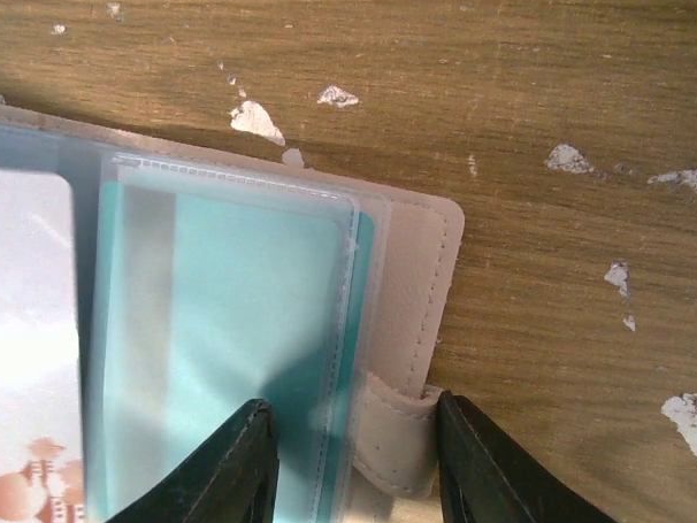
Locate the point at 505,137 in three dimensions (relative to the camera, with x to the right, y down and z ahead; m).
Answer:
(0.032, -0.025, 0.091)

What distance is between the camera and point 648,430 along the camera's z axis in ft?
0.300

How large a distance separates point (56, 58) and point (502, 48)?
10.3 cm

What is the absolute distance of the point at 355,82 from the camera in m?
0.096

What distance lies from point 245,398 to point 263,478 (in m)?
0.017

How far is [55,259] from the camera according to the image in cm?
8.8

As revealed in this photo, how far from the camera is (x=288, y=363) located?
9.4cm

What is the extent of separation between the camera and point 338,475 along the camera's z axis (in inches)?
3.92

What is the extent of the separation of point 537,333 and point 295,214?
0.056 meters

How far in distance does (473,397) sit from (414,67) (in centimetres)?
7.2

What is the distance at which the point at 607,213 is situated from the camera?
0.089 m

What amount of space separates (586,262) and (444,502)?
0.189 ft

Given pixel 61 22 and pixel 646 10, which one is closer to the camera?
pixel 646 10

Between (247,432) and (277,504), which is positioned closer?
(247,432)

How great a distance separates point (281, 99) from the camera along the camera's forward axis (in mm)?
99

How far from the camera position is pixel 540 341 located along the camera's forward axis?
0.094 meters

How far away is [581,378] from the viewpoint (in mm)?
93

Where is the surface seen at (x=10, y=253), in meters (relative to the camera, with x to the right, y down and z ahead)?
(-0.064, -0.002, 0.086)

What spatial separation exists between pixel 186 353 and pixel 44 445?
1.49 inches

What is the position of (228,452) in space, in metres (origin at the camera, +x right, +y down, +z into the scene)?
(-0.019, 0.030, 0.070)
